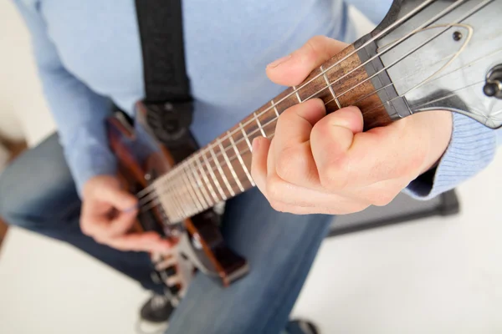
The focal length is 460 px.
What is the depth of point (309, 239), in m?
0.53
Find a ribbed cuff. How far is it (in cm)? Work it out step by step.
Pixel: (458, 159)
Opposite edges: (418, 199), (488, 128)
Span in pixels = √((488 − 418)² + (199 − 128)²) = 100 px
Actual span ≈ 7.9 cm
Distance = focal length × actual span / span in pixels = 460 × 7.9 / 100 = 36.3 cm
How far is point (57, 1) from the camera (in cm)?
48.8
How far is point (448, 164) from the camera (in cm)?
35.5
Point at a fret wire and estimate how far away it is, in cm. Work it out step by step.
Pixel: (240, 159)
Opposite edges: (227, 131), (253, 185)
Span in pixels = √((253 − 227)² + (185 − 131)²) = 60 px
Actual span ≈ 5.1 cm
Distance = focal length × actual span / span in pixels = 460 × 5.1 / 60 = 39.1 cm
